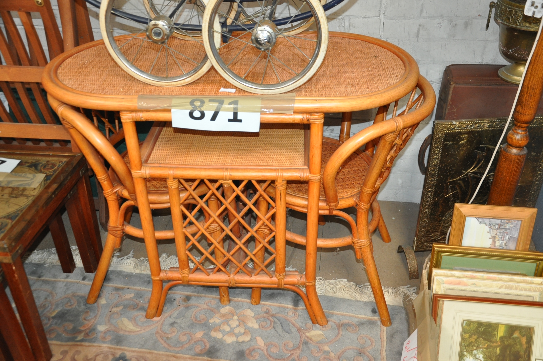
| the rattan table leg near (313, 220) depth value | 7 ft |
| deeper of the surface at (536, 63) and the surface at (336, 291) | the surface at (336, 291) |
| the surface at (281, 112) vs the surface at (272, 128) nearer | the surface at (281, 112) |
